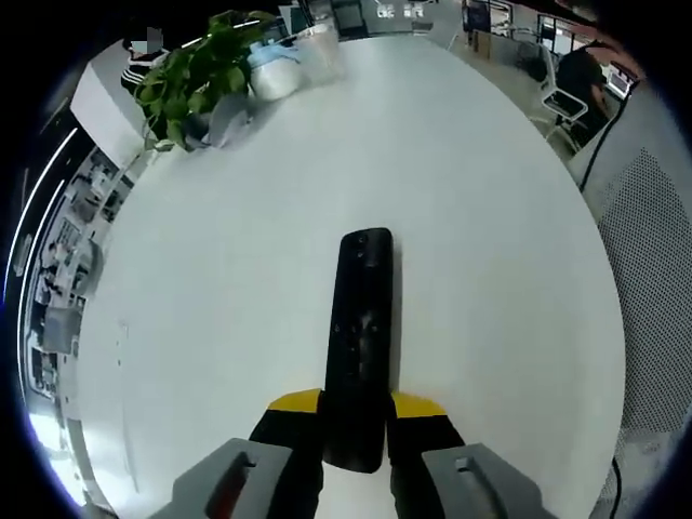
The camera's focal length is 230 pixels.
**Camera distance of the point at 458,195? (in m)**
0.174

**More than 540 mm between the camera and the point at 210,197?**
No.

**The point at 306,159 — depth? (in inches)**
9.0

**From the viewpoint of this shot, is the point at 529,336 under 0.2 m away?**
Yes.

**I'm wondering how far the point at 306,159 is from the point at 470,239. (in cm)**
18.9

